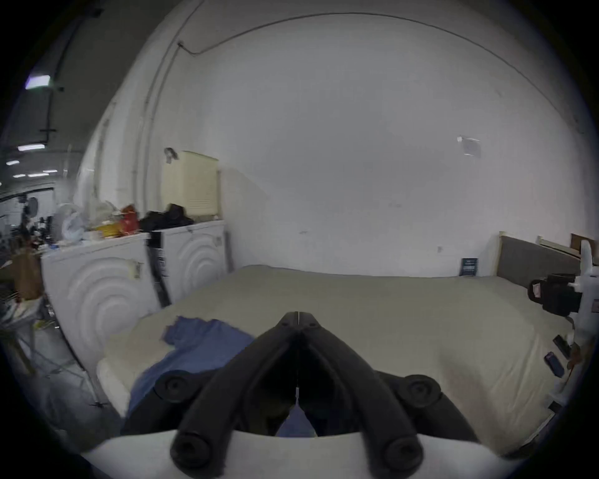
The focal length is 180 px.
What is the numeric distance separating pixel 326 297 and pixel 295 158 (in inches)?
37.76

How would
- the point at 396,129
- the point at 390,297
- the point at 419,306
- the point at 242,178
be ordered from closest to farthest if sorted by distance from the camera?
the point at 419,306 < the point at 390,297 < the point at 396,129 < the point at 242,178

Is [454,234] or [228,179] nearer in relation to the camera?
[454,234]

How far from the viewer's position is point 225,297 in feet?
2.714

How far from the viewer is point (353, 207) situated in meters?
1.133

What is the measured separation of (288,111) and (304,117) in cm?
15.8

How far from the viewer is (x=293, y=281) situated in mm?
1079

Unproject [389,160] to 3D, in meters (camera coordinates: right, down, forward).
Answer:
(0.596, -0.533, 1.010)

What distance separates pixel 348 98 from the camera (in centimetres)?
100.4

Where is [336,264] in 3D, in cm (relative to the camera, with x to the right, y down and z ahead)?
(25.7, 17.2, 122.1)

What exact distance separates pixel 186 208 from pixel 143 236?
0.360 m

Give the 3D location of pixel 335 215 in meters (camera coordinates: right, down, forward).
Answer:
(0.243, -0.171, 1.175)

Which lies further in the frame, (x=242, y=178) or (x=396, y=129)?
(x=242, y=178)

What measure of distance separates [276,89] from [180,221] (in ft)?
4.306

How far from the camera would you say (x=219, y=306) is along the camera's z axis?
29.20 inches

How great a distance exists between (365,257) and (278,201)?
2.414 feet

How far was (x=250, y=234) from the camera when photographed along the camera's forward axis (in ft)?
4.591

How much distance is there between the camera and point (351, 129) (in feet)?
3.438

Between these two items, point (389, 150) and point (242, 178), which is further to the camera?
point (242, 178)

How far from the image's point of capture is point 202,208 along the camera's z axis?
114.3 centimetres

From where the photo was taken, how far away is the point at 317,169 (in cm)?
116.6

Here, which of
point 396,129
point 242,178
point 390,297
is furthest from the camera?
point 242,178

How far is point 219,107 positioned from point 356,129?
1.357m
